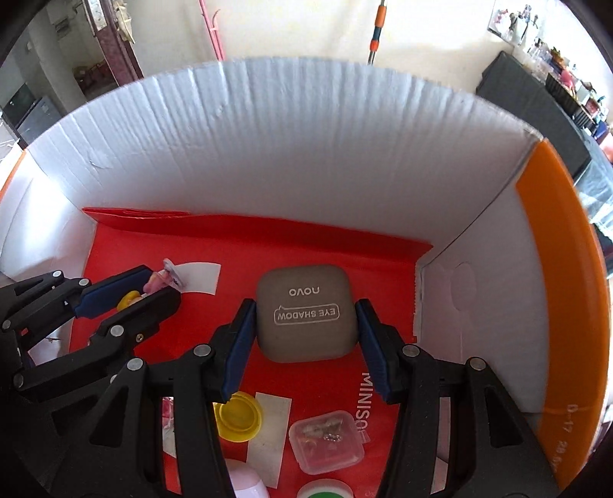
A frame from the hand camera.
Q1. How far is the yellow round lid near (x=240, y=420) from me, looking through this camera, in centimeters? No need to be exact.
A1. approximately 10 cm

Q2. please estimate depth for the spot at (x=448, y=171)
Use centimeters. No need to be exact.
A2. approximately 7 cm

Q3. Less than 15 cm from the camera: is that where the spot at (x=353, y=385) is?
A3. yes

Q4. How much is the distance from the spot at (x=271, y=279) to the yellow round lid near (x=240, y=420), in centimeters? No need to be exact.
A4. approximately 8 cm

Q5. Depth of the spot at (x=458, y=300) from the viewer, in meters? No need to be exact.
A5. approximately 0.09 m

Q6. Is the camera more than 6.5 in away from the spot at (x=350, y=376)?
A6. no

